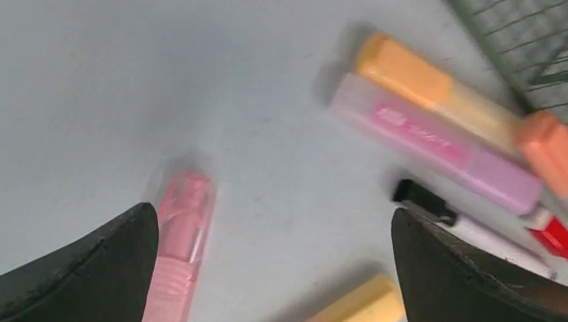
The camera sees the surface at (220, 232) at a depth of 208 mm.
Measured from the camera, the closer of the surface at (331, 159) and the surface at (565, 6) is the surface at (331, 159).
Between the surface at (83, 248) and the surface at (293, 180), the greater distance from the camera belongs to the surface at (293, 180).
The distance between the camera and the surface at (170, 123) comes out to 203 mm.
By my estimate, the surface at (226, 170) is 210 mm from the camera.
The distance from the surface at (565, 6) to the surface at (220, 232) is 230 mm.
